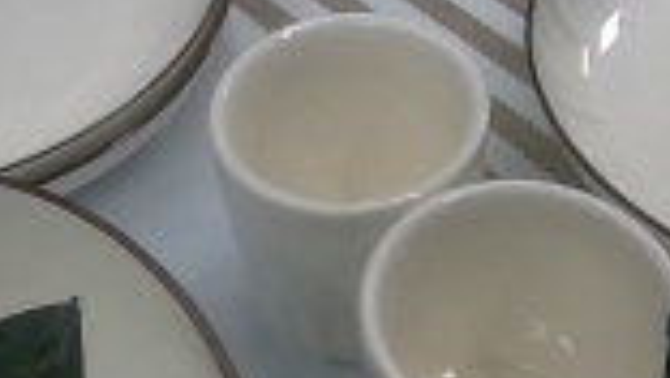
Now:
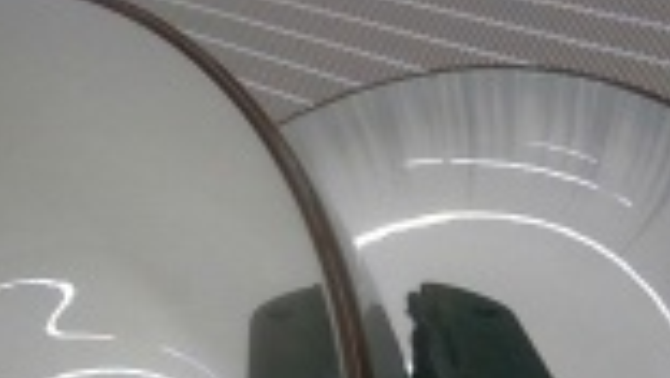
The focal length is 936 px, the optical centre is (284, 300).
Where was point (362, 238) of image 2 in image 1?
out of view
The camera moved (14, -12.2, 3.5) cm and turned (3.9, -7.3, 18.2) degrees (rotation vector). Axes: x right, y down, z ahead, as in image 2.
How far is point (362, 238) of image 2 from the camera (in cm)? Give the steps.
Same point in image 1: out of view, so can't triangulate
Depth: about 26.4 cm
